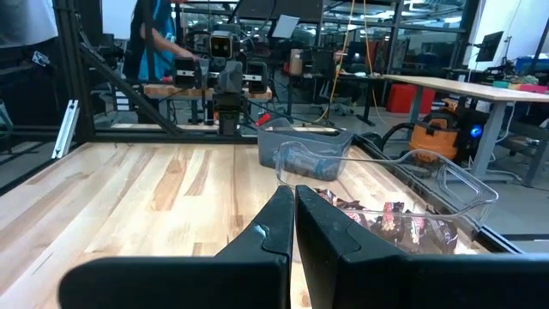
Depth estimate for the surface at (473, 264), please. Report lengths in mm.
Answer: Somewhere near 36 mm.
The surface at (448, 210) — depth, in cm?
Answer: Around 46.3 cm.
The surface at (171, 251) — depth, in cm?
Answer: Its depth is about 35.0 cm.
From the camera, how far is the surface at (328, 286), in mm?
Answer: It's about 68 mm away.
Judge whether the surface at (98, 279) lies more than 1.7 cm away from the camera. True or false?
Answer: true
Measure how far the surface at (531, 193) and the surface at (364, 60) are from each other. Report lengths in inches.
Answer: Roughly 116.6 in.
